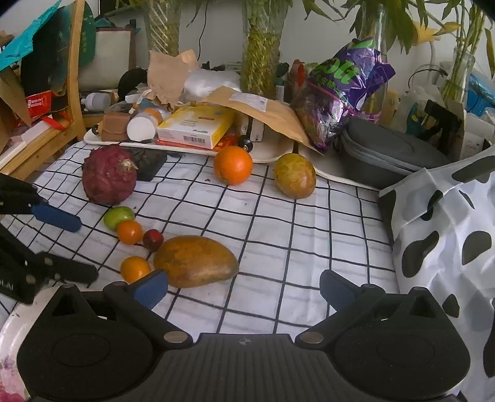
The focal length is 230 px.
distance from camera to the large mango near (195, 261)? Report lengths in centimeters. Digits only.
19.1

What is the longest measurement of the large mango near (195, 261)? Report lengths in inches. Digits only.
3.0

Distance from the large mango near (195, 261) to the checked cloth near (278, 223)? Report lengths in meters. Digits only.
0.116

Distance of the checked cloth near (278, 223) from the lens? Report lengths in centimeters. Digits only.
26.9

